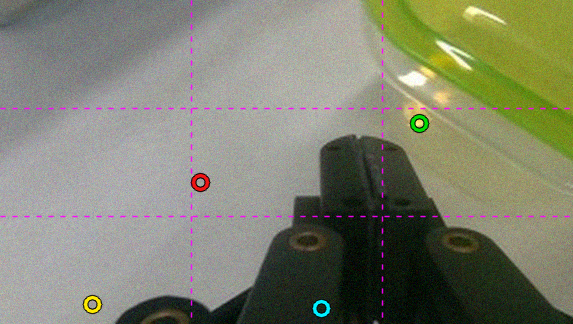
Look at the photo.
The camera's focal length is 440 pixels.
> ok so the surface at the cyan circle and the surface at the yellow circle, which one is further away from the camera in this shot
The surface at the yellow circle.
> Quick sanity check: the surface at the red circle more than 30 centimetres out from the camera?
No.
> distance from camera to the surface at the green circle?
About 14.4 centimetres.
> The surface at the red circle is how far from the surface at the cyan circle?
About 8.5 centimetres.
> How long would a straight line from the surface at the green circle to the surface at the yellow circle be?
About 11.2 centimetres.
